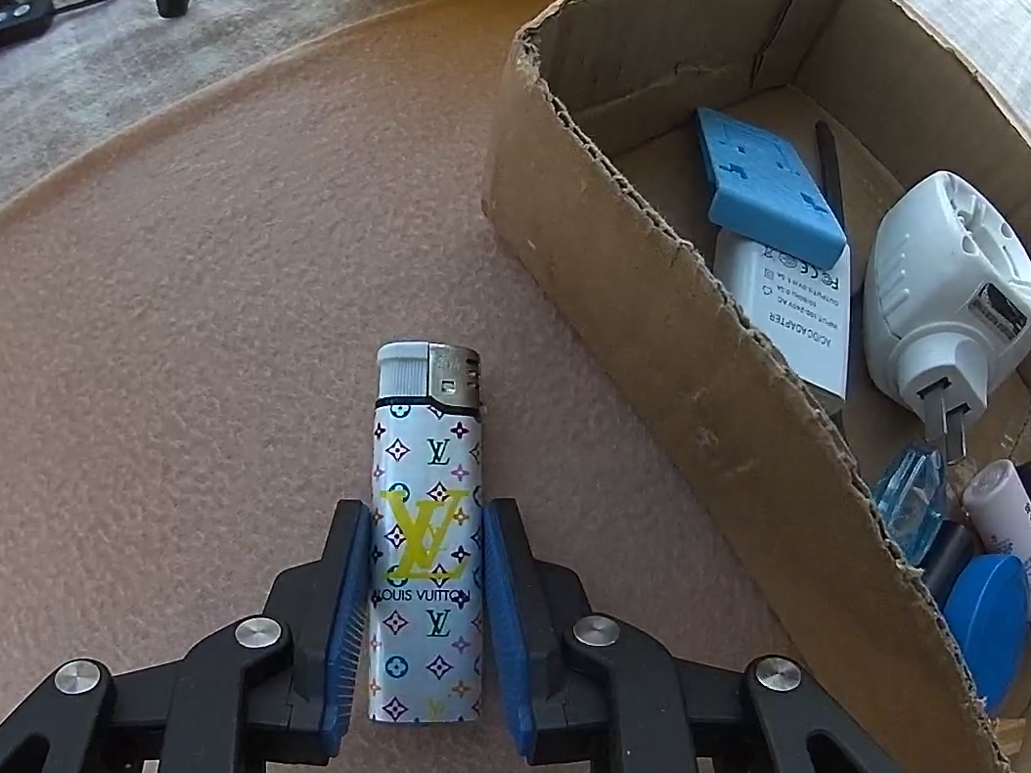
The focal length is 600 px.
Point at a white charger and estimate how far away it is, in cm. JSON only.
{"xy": [940, 274], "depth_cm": 10.4}
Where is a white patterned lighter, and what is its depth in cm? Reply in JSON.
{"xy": [425, 623], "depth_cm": 10.7}
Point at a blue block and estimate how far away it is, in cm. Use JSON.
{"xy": [767, 195], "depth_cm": 12.3}
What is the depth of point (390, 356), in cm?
12.7
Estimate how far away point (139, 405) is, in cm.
13.9
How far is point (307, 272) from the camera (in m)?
0.155
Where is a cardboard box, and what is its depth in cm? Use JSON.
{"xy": [598, 195], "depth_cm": 9.6}
